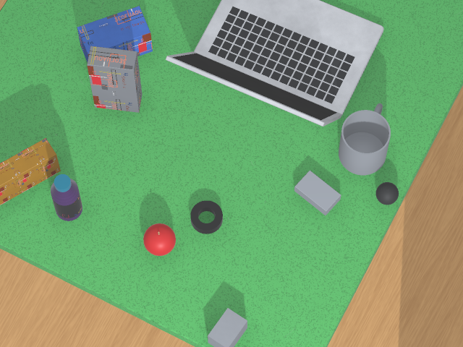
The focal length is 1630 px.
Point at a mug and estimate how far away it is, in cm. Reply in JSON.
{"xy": [364, 141], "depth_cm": 311.0}
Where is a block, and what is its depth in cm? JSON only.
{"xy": [228, 330], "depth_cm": 292.4}
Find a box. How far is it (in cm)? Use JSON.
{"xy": [117, 32], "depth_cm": 311.9}
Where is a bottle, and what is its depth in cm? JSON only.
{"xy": [66, 198], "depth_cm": 296.2}
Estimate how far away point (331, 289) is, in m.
2.999
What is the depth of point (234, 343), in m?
2.941
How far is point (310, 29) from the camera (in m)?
3.196
